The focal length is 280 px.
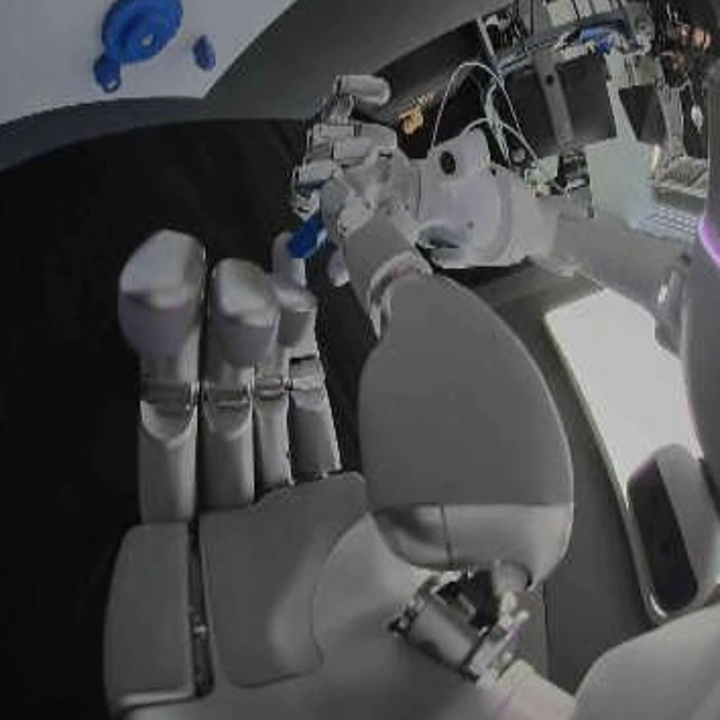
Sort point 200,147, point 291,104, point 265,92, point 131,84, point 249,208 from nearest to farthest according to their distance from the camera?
1. point 131,84
2. point 265,92
3. point 291,104
4. point 200,147
5. point 249,208

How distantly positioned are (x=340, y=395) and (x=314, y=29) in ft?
3.820

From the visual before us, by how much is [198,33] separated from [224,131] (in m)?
0.875

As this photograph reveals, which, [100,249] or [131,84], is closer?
[131,84]

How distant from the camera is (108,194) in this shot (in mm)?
420

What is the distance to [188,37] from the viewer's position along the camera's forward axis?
13.7cm

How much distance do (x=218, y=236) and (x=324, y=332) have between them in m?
0.600

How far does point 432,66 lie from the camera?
2.956ft

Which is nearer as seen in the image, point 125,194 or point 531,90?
point 125,194

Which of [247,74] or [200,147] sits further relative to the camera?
[200,147]

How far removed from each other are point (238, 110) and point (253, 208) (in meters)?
0.619

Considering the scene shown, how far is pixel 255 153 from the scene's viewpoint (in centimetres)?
95.1

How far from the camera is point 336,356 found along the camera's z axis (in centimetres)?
132.5

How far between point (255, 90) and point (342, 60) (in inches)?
7.01

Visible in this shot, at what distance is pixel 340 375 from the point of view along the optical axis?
1.337 m

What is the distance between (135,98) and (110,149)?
505mm

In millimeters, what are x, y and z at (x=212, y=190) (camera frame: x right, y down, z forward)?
(-475, -433, 734)

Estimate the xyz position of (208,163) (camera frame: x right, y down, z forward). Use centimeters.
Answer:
(-49.9, -51.2, 72.2)

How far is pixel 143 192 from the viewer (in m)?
0.508

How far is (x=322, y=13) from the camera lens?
0.218 m

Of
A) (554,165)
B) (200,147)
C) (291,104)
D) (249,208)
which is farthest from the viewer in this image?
(554,165)

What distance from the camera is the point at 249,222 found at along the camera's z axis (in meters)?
0.884

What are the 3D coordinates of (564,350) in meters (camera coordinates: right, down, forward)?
(1.488, -0.013, 1.709)
